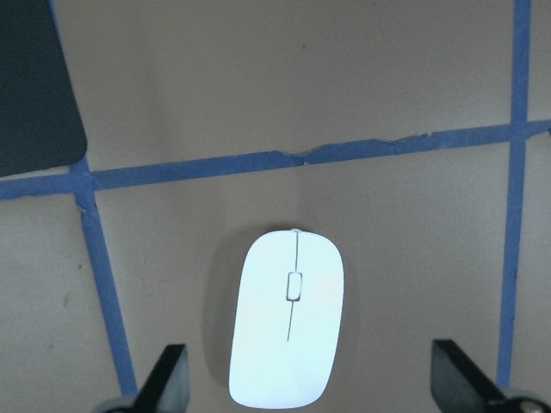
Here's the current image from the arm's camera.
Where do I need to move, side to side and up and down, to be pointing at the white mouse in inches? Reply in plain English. 0.2 inches left and 0.0 inches up, then it's aligned.
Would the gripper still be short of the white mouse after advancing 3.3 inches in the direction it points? no
